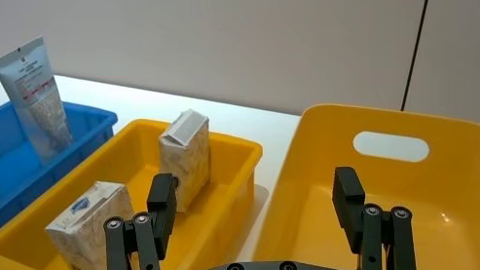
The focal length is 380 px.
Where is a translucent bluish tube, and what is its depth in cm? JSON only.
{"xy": [36, 96], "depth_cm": 45.2}
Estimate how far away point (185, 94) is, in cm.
71.0
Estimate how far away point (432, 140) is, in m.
0.419
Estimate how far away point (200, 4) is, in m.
0.606
